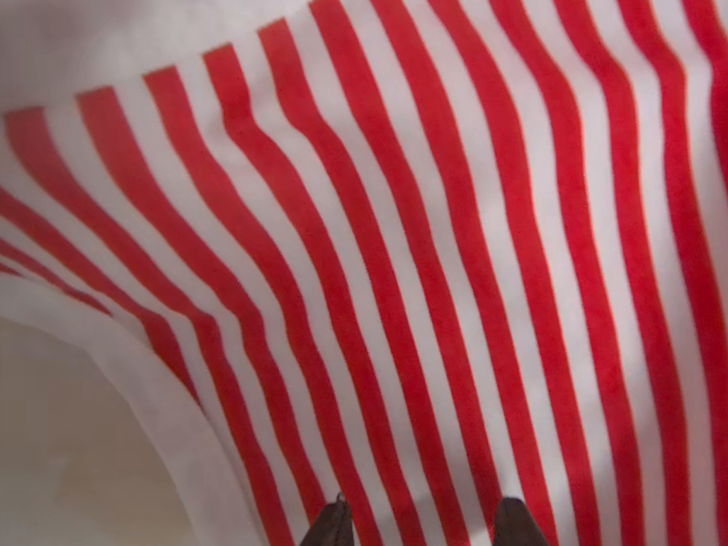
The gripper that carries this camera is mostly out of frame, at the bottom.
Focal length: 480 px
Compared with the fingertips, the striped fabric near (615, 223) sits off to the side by four centimetres right.
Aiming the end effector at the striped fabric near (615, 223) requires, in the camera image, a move up.
